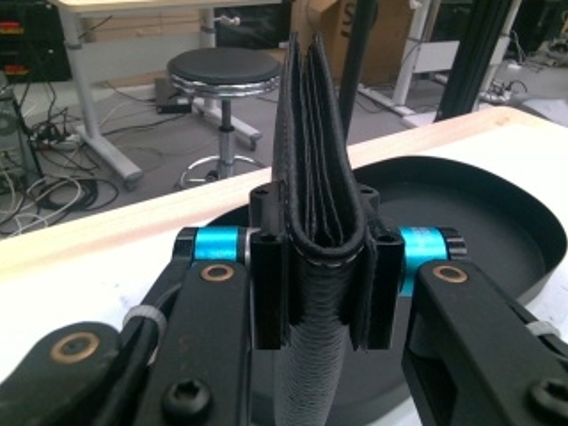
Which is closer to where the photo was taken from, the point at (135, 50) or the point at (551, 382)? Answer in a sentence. Depth-wise, of the point at (135, 50) and the point at (551, 382), the nearer is the point at (551, 382).
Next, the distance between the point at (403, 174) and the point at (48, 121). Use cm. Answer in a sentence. Measured in 3D, the distance from the point at (403, 174) to the point at (48, 121) is 174 cm.
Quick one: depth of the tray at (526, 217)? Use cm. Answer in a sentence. In this image, the depth of the tray at (526, 217) is roughly 32 cm.
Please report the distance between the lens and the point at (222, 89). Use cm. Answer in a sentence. The z-distance from the camera to the point at (222, 89) is 97 cm.
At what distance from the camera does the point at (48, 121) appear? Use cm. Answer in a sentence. The depth of the point at (48, 121) is 164 cm.
